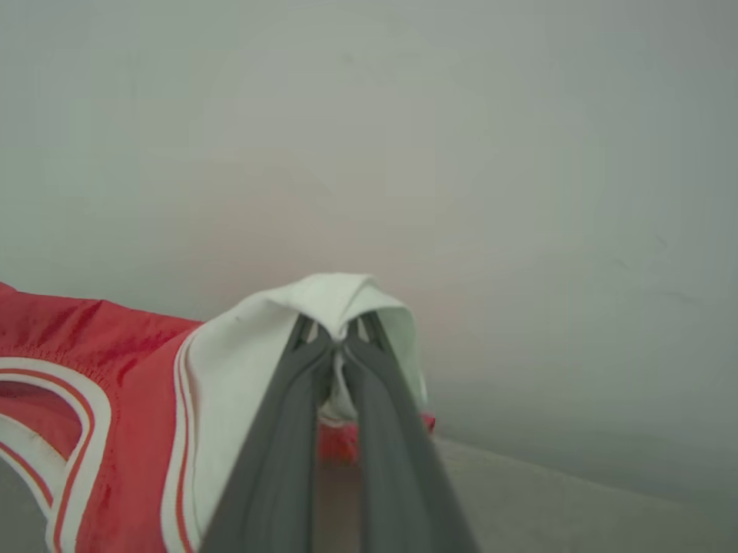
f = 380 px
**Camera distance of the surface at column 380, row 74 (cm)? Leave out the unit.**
31.8

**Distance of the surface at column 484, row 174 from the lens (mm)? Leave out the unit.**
335

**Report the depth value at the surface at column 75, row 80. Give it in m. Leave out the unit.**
0.409

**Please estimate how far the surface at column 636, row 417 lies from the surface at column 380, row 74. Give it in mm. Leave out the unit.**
427

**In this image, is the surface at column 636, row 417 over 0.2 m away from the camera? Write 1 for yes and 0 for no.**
1

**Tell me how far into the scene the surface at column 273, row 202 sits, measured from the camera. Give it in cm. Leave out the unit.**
41.0

